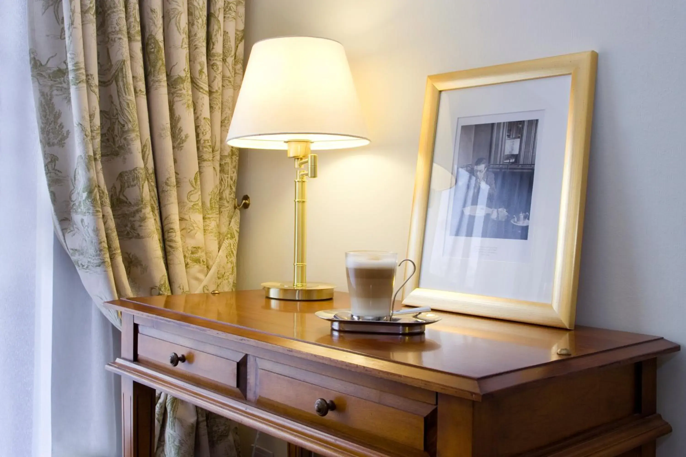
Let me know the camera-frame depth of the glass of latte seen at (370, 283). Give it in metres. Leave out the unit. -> 1.575
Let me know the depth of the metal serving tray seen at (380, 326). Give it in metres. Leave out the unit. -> 1.538
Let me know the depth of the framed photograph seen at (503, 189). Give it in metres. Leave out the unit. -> 1.757
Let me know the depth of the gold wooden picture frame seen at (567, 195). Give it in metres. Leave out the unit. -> 1.668
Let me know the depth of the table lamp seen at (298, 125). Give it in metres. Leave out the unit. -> 1.892
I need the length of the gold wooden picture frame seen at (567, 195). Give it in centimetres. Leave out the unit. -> 45.2
